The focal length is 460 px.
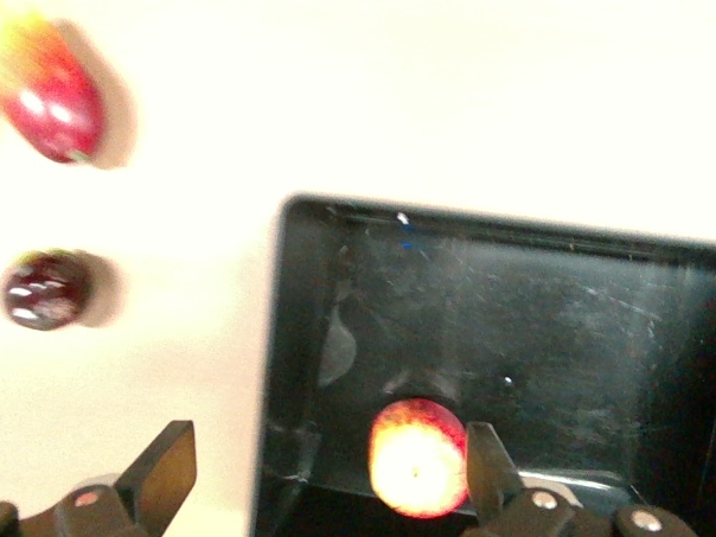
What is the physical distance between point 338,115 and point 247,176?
0.084m

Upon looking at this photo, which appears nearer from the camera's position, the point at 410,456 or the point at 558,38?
the point at 410,456

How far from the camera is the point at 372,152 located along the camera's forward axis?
0.343 meters

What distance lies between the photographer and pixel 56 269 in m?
0.343

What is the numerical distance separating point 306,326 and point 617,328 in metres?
0.224

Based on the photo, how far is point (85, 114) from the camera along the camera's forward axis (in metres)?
0.331

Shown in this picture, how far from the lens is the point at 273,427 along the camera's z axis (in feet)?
0.963

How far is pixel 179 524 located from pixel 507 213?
381 millimetres

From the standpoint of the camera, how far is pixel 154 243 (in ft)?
1.227

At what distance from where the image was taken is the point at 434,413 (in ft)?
1.041

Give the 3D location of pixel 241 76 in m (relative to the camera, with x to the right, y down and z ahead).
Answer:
(-0.089, -0.146, 0.350)

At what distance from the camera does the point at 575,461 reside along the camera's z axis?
343mm

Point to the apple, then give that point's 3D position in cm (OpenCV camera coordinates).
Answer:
[417,459], at (3.8, 12.2, 29.2)

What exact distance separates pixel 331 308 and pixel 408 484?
136 mm

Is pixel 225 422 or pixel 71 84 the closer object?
pixel 71 84

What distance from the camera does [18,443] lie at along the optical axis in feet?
1.353

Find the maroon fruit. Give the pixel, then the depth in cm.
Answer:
(44, 289), 33.6 cm

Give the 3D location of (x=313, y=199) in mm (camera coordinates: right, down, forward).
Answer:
(-24, -38, 254)

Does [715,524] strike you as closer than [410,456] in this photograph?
No
